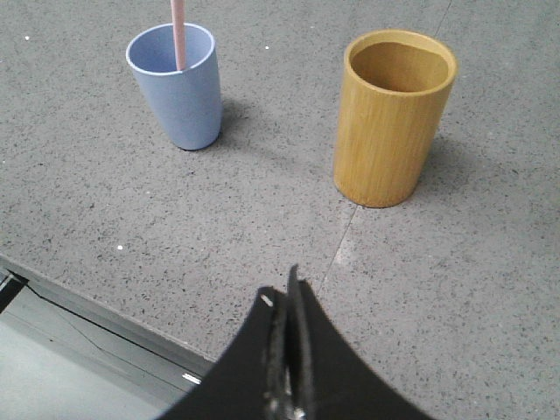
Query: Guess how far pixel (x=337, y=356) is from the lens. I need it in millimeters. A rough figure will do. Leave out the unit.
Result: 79
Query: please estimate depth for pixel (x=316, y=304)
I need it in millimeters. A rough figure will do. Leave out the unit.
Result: 101
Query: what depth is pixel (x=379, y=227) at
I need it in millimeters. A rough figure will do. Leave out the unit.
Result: 384
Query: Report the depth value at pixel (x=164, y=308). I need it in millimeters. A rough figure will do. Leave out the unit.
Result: 347
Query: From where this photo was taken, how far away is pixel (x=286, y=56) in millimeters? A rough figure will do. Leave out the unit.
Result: 549
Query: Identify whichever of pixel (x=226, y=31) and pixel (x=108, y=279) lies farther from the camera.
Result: pixel (x=226, y=31)
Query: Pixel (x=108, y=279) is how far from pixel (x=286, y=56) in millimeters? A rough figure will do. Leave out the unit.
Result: 345
